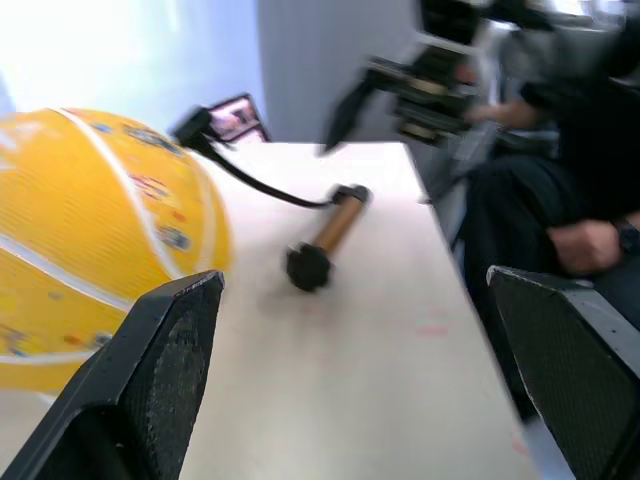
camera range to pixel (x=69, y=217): 172 mm.
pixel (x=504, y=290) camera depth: 98 mm.
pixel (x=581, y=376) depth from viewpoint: 68 mm.
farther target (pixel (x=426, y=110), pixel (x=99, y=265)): Pixel (x=426, y=110).
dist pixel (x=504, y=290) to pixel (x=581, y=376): 32 mm.
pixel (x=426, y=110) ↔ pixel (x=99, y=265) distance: 218 mm.
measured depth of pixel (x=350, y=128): 272 mm.
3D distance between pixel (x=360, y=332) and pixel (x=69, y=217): 198 mm.
